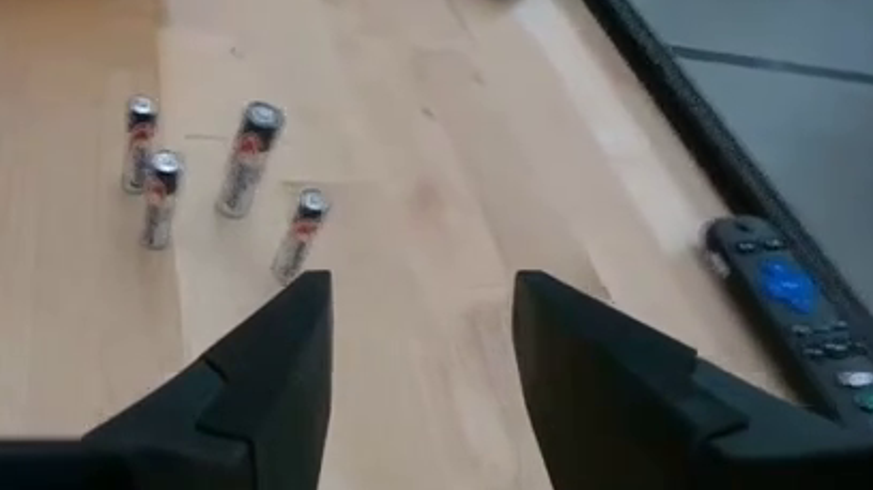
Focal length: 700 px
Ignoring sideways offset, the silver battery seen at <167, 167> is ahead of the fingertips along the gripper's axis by 115mm.
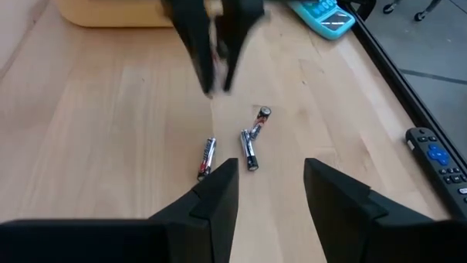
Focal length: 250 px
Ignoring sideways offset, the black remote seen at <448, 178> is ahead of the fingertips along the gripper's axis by 147mm.
